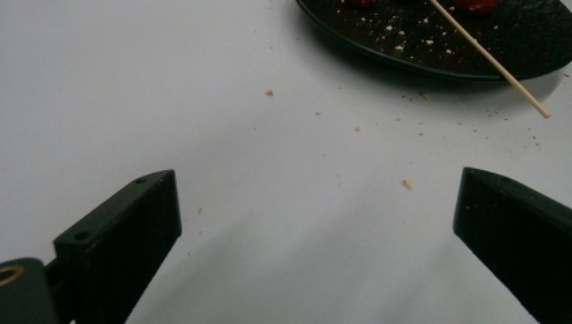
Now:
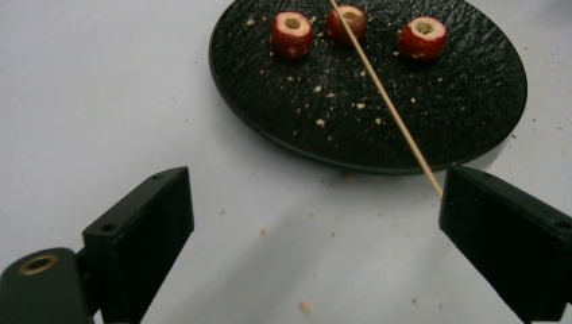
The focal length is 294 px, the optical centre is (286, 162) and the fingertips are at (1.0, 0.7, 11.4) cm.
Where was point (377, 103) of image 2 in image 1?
[443, 41]
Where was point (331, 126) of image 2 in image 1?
[408, 52]
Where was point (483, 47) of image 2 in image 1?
[532, 4]
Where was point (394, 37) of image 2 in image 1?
out of view
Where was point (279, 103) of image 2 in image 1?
[359, 33]
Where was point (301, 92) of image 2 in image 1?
[375, 28]
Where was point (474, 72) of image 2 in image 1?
[526, 22]
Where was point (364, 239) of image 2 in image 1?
[449, 139]
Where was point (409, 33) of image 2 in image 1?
out of view
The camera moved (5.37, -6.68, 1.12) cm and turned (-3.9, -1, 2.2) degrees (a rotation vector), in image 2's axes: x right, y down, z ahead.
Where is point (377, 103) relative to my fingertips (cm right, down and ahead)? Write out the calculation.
In image 1: (443, 41)
Lens distortion: small
Without the rotation = (443, 41) rotated by (3.9, 1, -2.2) degrees = (449, 9)
Disparity in y = 9 - 103 = -94 px
Pixels from centre = 9 - 162 = -153 px
Depth = (focal length · move down - pixels from centre · move ahead) / disparity = (294 · (-6.68) - (-153) · 1.12) / (-94) = (-1963.92 - (-171.36)) / (-94) = -1792.56 / (-94) = 19.1 cm
Right of the camera = (x - centre x) · depth / focal length = (377 - 286) · 19.1 / 294 = 5.9 cm
Down from the camera = (y - centre y) · depth / focal length = (103 - 162) · 19.1 / 294 = -3.8 cm
From the fingertips = (right, down, depth) - fingertips = (5.9, -3.8, 19.1) - (1.0, 0.7, 11.4) = (4.9, -4.5, 7.7) cm
Would the fingertips close on that exact spot? no
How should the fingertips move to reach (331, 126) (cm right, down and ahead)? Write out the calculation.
In image 1: (408, 52)
Lens distortion: small
Without the rotation = (408, 52) rotated by (3.9, 1, -2.2) degrees = (413, 23)
Disparity in y = 23 - 126 = -103 px
Pixels from centre = 23 - 162 = -139 px
Depth = (focal length · move down - pixels from centre · move ahead) / disparity = (294 · (-6.68) - (-139) · 1.12) / (-103) = (-1963.92 - (-155.68)) / (-103) = -1808.24 / (-103) = 17.6 cm
Right of the camera = (x - centre x) · depth / focal length = (331 - 286) · 17.6 / 294 = 2.7 cm
Down from the camera = (y - centre y) · depth / focal length = (126 - 162) · 17.6 / 294 = -2.2 cm
From the fingertips = (right, down, depth) - fingertips = (2.7, -2.2, 17.6) - (1.0, 0.7, 11.4) = (1.7, -2.9, 6.2) cm
Would the fingertips close on that exact spot? no
